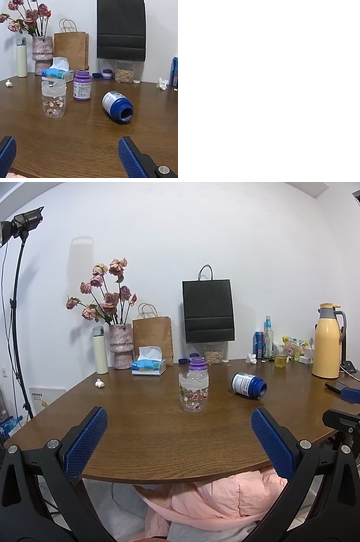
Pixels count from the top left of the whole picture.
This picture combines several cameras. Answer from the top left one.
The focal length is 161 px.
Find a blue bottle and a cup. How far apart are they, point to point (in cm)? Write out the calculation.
Blue bottle: pixel (118, 107), depth ≈ 37.6 cm
Cup: pixel (53, 98), depth ≈ 39.8 cm
Difference across the image ≈ 15.9 cm
Depth difference = 39.8 - 37.6 = 2.2 cm
Distance = √(difference across the image² + depth difference²) = √(15.9² + 2.2²) = 16.1 cm
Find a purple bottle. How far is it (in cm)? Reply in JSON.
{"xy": [81, 88], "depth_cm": 53.0}
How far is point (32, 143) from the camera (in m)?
0.310
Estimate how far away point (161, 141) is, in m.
0.298
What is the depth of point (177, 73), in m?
0.726
